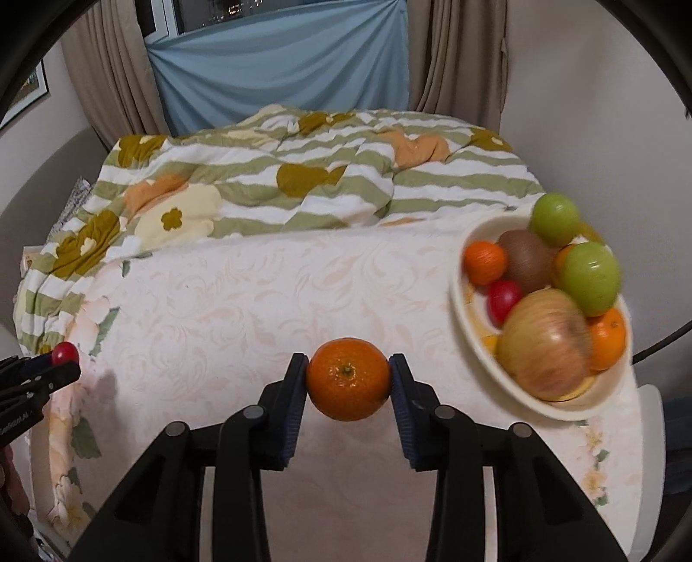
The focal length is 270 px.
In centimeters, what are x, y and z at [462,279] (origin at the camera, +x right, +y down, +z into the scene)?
(9.2, -1.3, 19.6)

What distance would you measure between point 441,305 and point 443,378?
0.201ft

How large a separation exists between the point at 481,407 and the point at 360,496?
0.335 ft

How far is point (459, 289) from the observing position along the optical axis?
17.3cm

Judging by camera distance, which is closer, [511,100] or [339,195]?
[339,195]

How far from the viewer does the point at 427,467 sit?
0.063 meters

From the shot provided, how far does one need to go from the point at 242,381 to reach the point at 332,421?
7.3cm

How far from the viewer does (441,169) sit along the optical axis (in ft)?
2.170

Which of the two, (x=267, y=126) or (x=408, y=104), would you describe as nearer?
(x=267, y=126)

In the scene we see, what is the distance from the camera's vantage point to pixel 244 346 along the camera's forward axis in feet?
0.645

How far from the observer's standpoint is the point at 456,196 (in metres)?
0.581

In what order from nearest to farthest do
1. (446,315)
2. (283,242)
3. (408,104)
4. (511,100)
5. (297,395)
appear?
1. (297,395)
2. (446,315)
3. (283,242)
4. (511,100)
5. (408,104)

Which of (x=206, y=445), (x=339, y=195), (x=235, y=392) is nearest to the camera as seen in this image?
(x=206, y=445)

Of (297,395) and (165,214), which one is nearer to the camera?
(297,395)

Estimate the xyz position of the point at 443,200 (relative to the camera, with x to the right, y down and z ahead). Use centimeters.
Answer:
(23.2, -22.9, 57.8)

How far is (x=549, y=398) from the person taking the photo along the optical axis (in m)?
0.120

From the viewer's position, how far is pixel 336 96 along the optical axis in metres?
1.079

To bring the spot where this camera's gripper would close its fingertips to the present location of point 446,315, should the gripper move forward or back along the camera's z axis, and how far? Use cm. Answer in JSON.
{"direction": "forward", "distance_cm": 7.3}

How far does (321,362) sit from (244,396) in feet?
0.326

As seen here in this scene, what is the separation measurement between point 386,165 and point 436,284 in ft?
1.652

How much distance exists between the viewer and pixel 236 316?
212 millimetres

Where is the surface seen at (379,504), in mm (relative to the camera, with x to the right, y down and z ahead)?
(21, 131, 129)

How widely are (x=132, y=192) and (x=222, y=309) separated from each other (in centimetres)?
78.4

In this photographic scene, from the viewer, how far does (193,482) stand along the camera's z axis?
0.053m

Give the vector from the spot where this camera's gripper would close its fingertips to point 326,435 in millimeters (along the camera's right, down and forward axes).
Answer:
(-15, 55, 28)

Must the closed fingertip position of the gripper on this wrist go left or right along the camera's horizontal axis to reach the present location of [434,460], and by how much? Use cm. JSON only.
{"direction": "right", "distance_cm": 2.4}

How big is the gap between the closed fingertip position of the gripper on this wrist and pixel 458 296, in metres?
0.094
